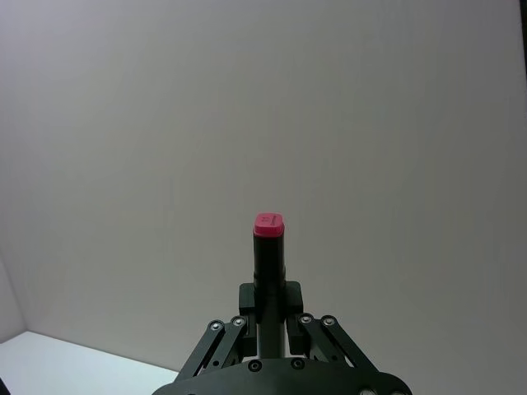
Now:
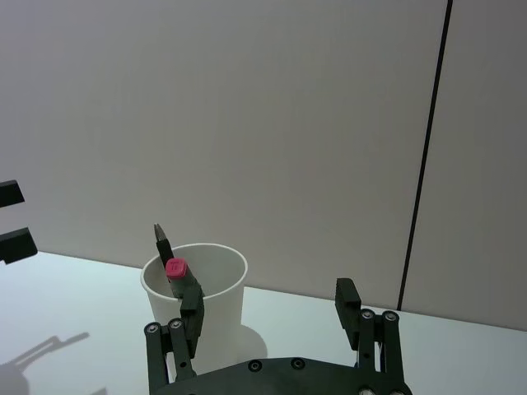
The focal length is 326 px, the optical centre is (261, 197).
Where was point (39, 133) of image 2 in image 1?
[127, 252]
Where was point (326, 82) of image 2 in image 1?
[385, 176]
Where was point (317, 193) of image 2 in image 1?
[401, 304]
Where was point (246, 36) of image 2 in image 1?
[289, 142]
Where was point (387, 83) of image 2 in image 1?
[465, 166]
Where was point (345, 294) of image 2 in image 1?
on the gripper
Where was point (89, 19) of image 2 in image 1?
[154, 151]
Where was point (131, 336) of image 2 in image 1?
out of view
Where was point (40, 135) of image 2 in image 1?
[127, 253]
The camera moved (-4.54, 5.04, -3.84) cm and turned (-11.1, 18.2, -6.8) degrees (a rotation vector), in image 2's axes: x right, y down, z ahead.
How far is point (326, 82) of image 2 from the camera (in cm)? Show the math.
Match in image 1: (385, 176)
Lens distortion: small
Without the rotation = (385, 176) rotated by (11.1, -18.2, 6.8) degrees = (283, 123)
Disparity in x = 283 - 326 = -43 px
Pixels from centre = 283 - 261 = 22 px
Depth = (focal length * move right - pixels from centre * move ahead) / disparity = (326 * (-4.54) - 22 * (-3.84)) / (-43) = (-1480.04 - (-84.48)) / (-43) = -1395.56 / (-43) = 32.5 cm
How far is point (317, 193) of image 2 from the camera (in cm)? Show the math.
Match in image 1: (401, 304)
Lens distortion: small
Without the rotation = (401, 304) rotated by (11.1, -18.2, 6.8) degrees = (278, 240)
Disparity in y = 240 - 193 = 47 px
Pixels from centre = 240 - 197 = 43 px
Depth = (focal length * move down - pixels from centre * move ahead) / disparity = (326 * 5.04 - 43 * (-3.84)) / 47 = (1643.04 - (-165.12)) / 47 = 1808.16 / 47 = 38.5 cm
